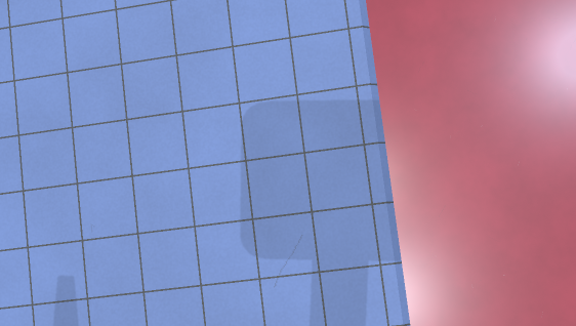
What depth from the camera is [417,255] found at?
107.0cm

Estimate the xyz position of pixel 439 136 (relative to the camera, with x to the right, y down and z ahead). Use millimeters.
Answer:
(209, -36, 1087)

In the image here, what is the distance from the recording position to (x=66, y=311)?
0.722 feet

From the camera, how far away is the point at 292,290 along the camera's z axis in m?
0.215

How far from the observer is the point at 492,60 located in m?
1.093

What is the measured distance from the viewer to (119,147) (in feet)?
0.737

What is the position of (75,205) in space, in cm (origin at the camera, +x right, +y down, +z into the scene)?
(-6.2, 1.2, 22.4)

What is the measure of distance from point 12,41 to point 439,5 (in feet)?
3.099

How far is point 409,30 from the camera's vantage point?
1110 millimetres

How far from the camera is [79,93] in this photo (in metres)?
0.228

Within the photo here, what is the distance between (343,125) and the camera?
0.219 meters

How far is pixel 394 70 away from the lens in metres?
1.105

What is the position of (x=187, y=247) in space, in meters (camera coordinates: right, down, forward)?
(-0.029, 0.024, 0.219)

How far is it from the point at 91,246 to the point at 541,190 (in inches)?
36.73
